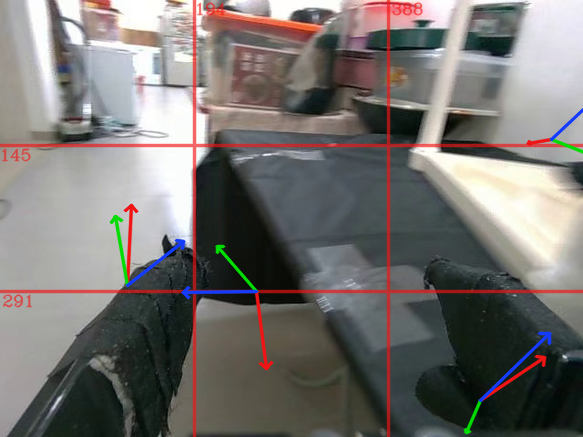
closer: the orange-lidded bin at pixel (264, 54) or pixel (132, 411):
Pixel (132, 411)
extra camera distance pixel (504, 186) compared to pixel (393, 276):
234 millimetres
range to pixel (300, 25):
1120 millimetres
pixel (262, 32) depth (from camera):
1092 millimetres
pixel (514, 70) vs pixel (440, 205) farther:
Pixel (514, 70)
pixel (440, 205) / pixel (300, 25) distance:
833 millimetres
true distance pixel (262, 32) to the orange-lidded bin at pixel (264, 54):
60 millimetres
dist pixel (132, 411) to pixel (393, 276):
312 millimetres
